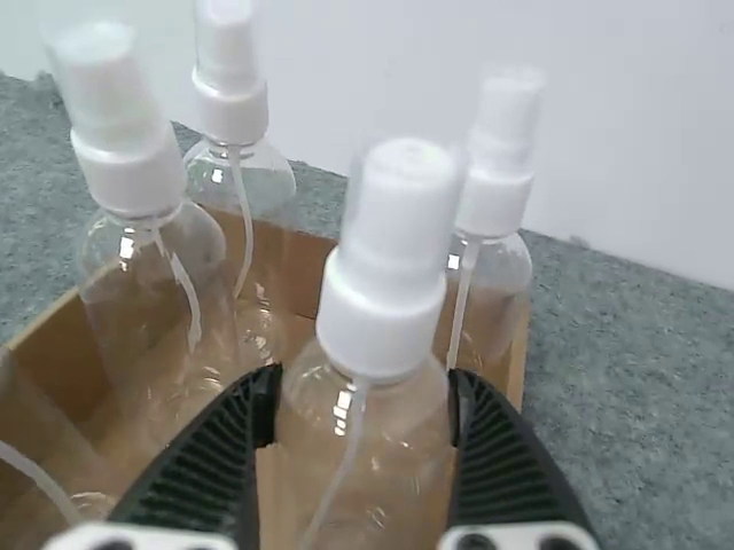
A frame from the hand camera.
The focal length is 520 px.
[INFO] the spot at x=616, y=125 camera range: 34.7cm
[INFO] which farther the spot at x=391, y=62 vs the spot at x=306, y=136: The spot at x=306, y=136
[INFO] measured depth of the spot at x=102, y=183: 14.0cm
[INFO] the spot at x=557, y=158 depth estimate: 37.2cm
